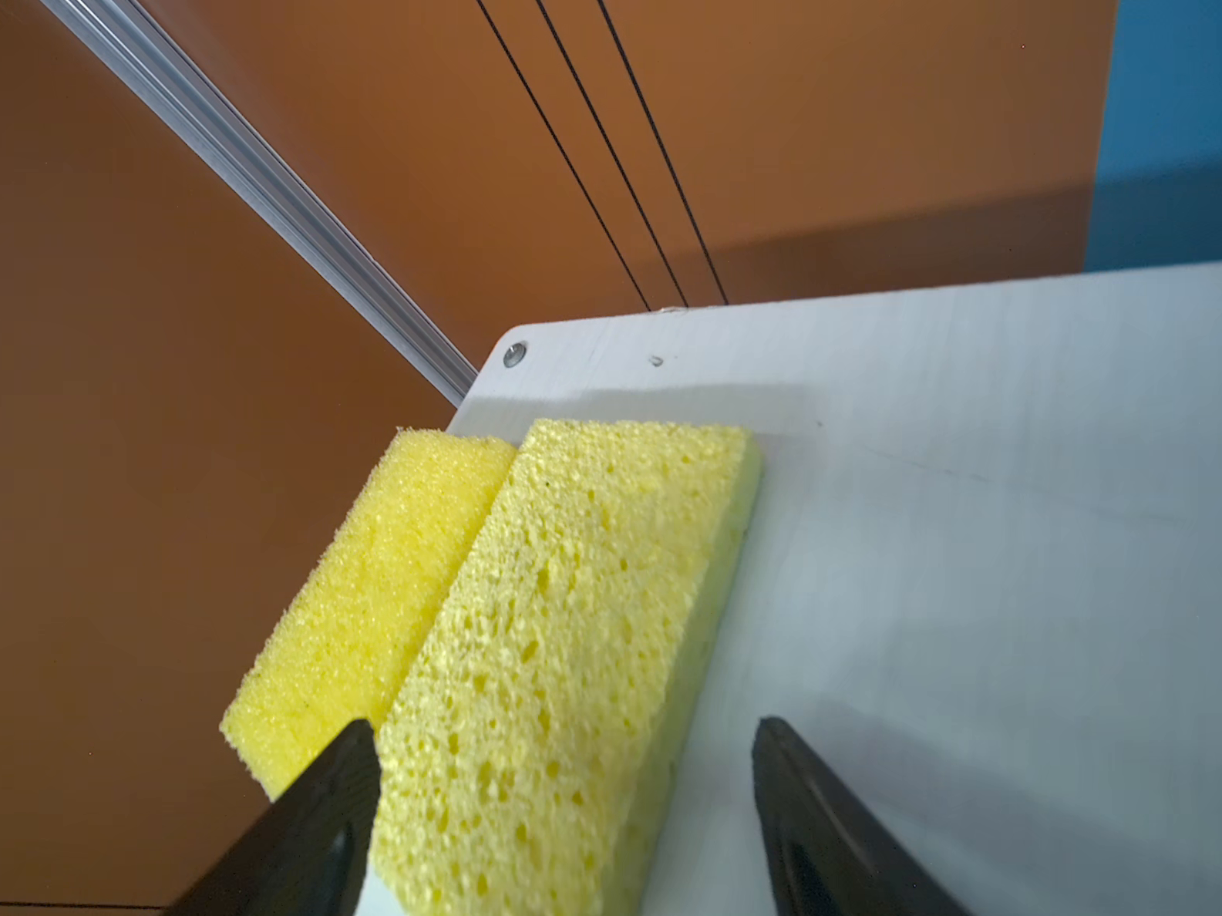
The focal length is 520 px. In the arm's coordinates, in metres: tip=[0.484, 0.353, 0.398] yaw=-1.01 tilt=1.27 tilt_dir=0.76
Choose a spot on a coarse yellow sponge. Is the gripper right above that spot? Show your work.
Coarse yellow sponge: pixel (563, 641)
Going straight down, the gripper lands at: (597, 763)
Error right in the image ≈ -0.007 m
Error up in the image ≈ 0.026 m
Image right, in the arm's axes = (cos(yaw), sin(yaw)) = (cos(-1.01), sin(-1.01)) = (0.532, -0.847)
Image up, in the arm's axes = (-sin(yaw), cos(yaw)) = (0.847, 0.532)
Move = error right * image right + error up * image up = -0.007 * (0.532, -0.847) + 0.026 * (0.847, 0.532) = (0.018, 0.020) m
Target = tip + move = (0.484, 0.353) + (0.018, 0.020) = (0.502, 0.373) m
Distance to move = sqrt(0.018^2 + 0.020^2) = 0.027 m
Lined up (within 0.02 m)? 0.027 >= 0.02, so no
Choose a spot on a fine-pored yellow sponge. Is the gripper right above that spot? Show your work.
Fine-pored yellow sponge: pixel (370, 592)
Going straight down, the gripper lands at: (597, 763)
Error right in the image ≈ -0.078 m
Error up in the image ≈ 0.056 m
Image right, in the arm's axes = (cos(yaw), sin(yaw)) = (cos(-1.01), sin(-1.01)) = (0.532, -0.847)
Image up, in the arm's axes = (-sin(yaw), cos(yaw)) = (0.847, 0.532)
Move = error right * image right + error up * image up = -0.078 * (0.532, -0.847) + 0.056 * (0.847, 0.532) = (0.006, 0.096) m
Target = tip + move = (0.484, 0.353) + (0.006, 0.096) = (0.490, 0.449) m
Distance to move = sqrt(0.006^2 + 0.096^2) = 0.096 m
Lined up (within 0.02 m)? 0.096 >= 0.02, so no
